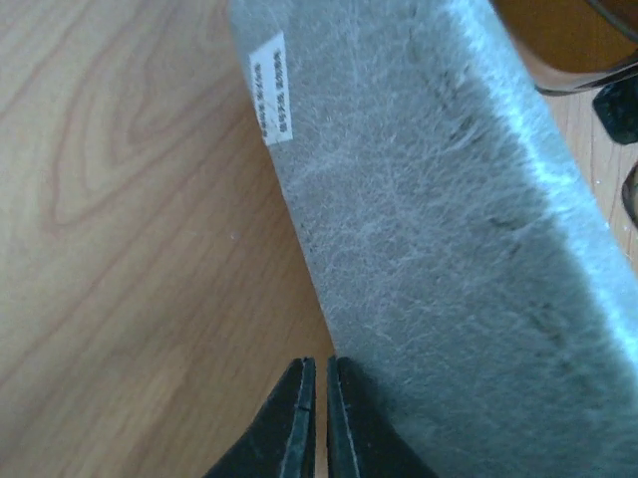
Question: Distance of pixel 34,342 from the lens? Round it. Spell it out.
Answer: ten centimetres

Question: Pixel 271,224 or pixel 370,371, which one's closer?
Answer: pixel 370,371

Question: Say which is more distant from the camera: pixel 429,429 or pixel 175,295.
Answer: pixel 175,295

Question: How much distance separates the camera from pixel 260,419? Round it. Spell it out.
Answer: six centimetres

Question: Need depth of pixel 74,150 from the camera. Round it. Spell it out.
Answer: twelve centimetres

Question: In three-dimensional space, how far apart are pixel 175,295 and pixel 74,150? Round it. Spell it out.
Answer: five centimetres

